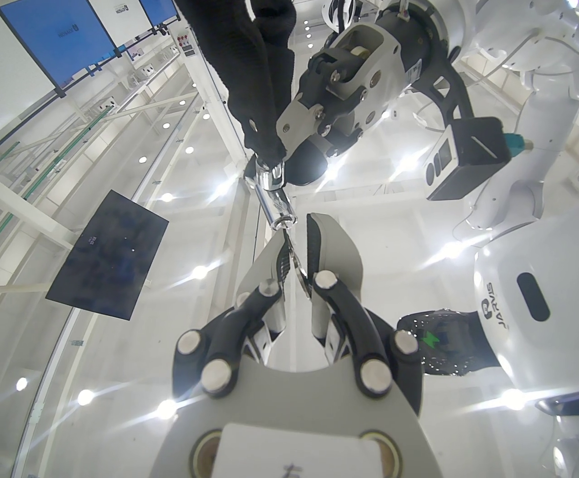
### Find the depth of point [202, 308].
A: 262cm
B: 407cm
C: 169cm
D: 632cm
B

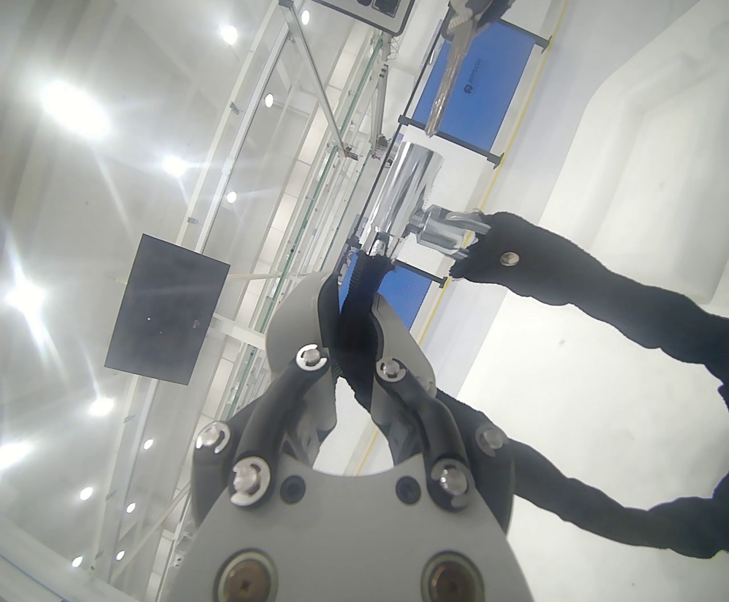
### Find the depth of point [96, 47].
A: 490cm
B: 947cm
C: 1830cm
D: 254cm
D

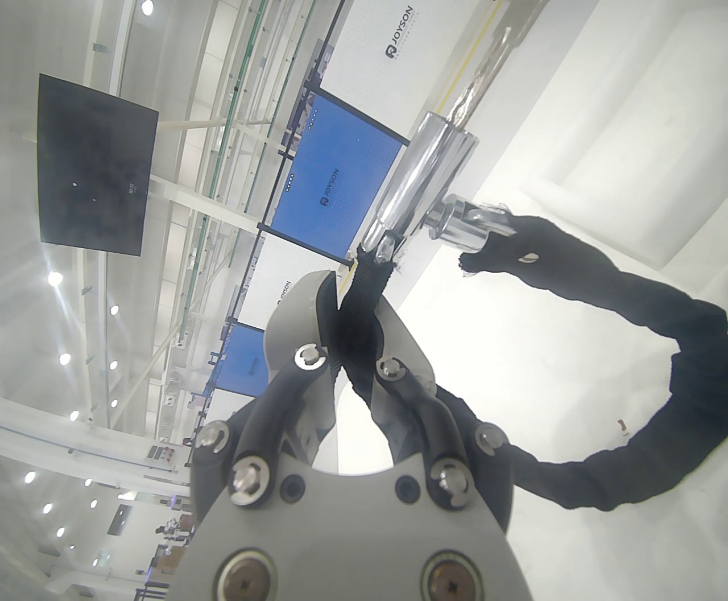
### Find the depth of point [424, 427].
A: 7cm
B: 4cm
A

